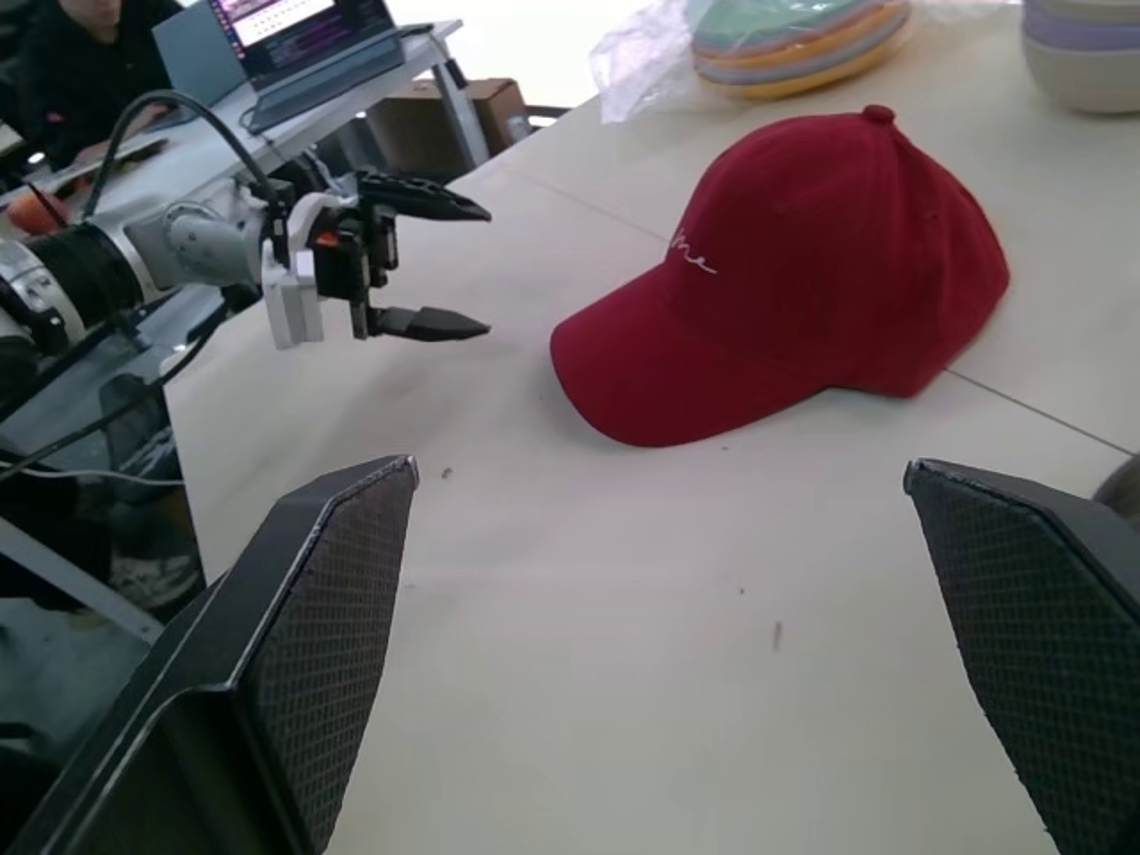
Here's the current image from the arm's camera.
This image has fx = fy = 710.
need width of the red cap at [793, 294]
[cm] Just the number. 13.5
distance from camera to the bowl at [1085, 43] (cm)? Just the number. 41.7
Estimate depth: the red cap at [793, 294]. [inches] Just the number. 13.7
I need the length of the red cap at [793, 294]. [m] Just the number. 0.196
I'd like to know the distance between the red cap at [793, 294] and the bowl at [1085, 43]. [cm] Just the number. 26.8
